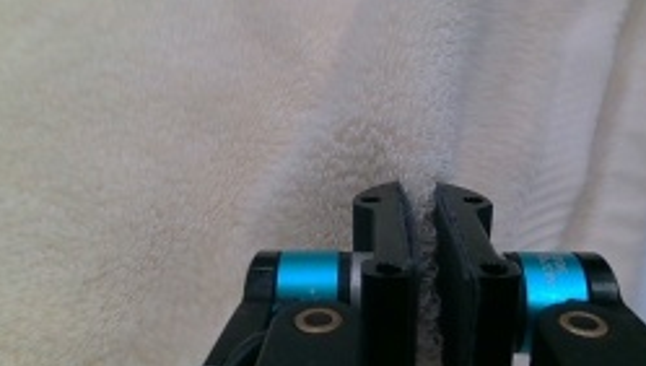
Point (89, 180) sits 15cm from the camera.
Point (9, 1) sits 19cm from the camera.
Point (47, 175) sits 16cm from the camera.
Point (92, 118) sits 16cm from the camera.
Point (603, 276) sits 8cm from the camera.
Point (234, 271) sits 13cm from the camera.
